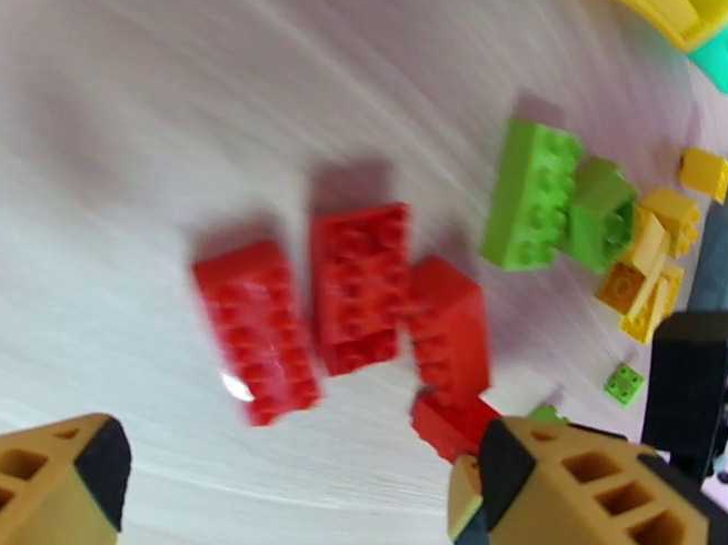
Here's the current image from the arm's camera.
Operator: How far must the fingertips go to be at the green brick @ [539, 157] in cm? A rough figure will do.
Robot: 14 centimeters
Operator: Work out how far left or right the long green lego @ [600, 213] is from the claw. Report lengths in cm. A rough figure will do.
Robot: Right by 12 centimeters
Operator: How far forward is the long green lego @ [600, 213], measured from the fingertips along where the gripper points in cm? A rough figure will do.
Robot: 9 centimeters
